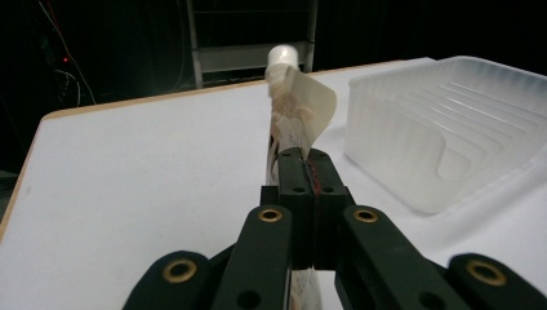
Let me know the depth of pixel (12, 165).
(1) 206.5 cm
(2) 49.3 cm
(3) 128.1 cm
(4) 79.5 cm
(3)
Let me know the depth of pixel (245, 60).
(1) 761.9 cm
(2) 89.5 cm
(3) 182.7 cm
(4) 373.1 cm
(3)
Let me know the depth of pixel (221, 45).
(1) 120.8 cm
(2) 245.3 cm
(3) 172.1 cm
(3)
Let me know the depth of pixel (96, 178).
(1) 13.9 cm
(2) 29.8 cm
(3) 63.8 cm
(2)
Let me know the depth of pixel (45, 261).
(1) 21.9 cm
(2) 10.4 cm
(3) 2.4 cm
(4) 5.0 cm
(1)
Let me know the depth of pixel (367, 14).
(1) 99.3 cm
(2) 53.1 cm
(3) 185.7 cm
(3)
